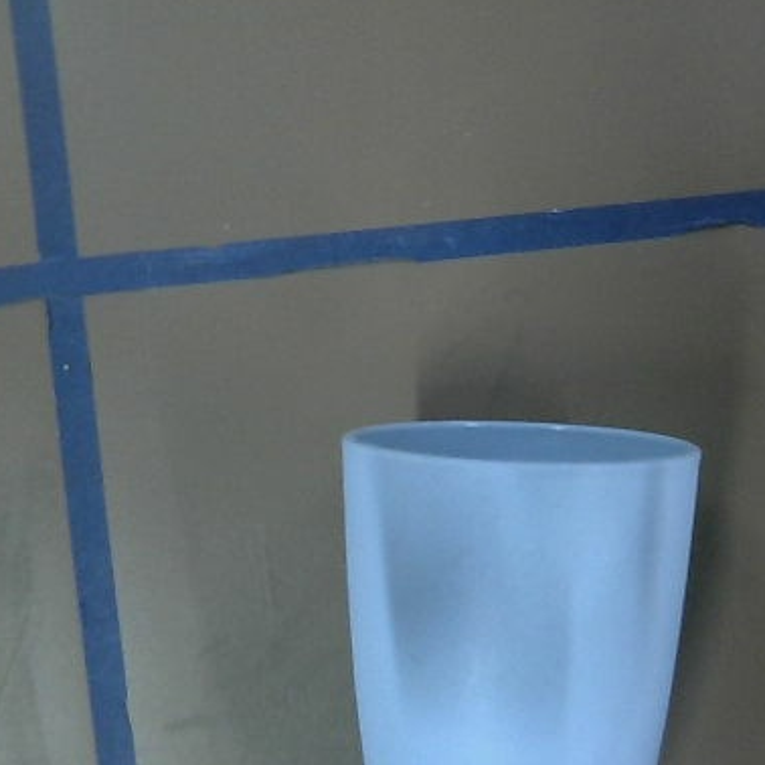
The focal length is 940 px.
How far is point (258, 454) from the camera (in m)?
0.247
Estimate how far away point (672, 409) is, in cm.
24.9
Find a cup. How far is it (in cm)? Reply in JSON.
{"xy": [521, 660], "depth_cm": 18.6}
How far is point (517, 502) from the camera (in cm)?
18.5
